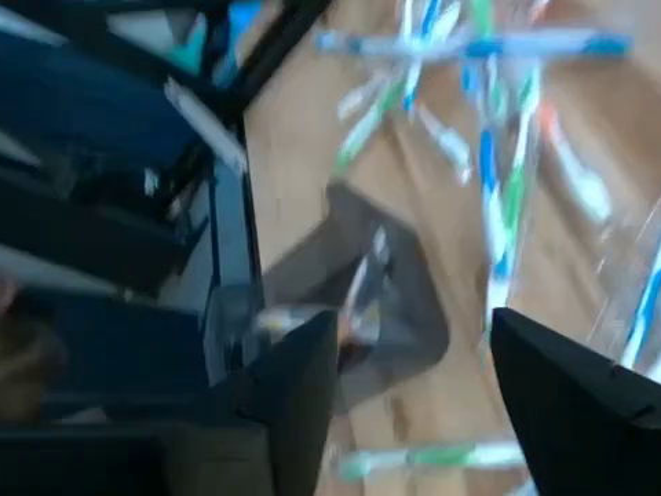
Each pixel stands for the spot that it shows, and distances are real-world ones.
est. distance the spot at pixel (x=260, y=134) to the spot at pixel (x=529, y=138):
0.414 metres
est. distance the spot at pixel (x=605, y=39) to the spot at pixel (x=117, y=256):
2.785 metres
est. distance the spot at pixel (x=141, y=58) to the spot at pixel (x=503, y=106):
0.479 metres
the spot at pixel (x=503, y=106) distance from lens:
0.308 metres
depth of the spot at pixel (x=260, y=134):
0.623 metres
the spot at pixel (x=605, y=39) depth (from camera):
0.263 metres
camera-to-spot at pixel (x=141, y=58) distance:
0.589 metres
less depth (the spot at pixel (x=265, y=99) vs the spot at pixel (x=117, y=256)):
the spot at pixel (x=265, y=99)
